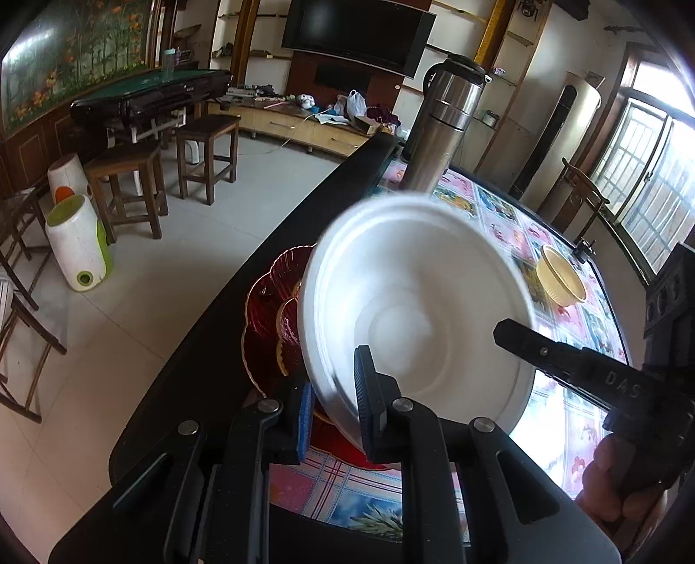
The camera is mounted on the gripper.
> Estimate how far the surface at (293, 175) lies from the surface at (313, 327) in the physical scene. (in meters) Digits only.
1.904
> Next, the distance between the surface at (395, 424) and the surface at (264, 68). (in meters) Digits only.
3.044
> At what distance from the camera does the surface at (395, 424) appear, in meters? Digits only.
0.074
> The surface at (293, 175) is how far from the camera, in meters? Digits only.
1.804
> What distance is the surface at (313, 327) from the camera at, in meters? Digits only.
0.100
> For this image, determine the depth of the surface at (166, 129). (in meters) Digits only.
1.333
